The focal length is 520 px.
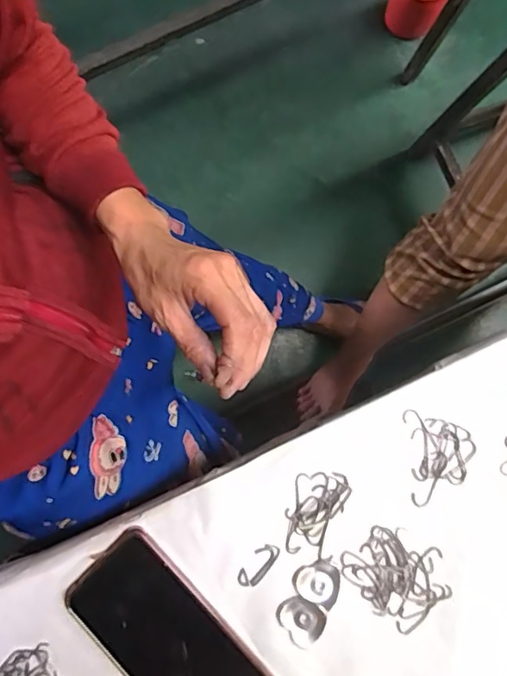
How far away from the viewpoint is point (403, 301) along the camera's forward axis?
2.874 ft

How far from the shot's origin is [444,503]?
17.50 inches

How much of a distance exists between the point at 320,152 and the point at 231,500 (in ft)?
3.295

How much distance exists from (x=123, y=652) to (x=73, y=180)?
352mm

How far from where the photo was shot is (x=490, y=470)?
0.449m

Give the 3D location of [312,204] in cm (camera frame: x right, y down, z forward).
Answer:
(13.9, -32.8, 124.1)

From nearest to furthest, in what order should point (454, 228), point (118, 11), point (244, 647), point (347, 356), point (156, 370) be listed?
point (244, 647)
point (156, 370)
point (454, 228)
point (347, 356)
point (118, 11)

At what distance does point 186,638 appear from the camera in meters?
0.420

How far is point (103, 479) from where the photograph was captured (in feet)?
1.588

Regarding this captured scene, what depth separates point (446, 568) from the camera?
1.445 ft

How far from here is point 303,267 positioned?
4.075 ft

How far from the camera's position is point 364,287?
1227 mm

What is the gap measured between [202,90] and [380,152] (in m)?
0.461

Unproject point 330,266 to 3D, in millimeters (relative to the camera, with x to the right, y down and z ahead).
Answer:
(179, -179, 1241)

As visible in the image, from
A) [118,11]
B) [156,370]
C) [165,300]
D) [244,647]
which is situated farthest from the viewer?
[118,11]

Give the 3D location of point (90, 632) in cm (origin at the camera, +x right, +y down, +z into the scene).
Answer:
(-12.7, 22.1, 41.8)

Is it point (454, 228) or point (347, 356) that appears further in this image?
point (347, 356)

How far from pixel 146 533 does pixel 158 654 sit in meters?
0.085

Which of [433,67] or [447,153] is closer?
[447,153]

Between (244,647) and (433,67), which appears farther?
(433,67)

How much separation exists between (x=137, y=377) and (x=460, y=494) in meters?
0.305

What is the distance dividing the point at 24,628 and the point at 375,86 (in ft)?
4.270

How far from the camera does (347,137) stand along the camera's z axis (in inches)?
49.23
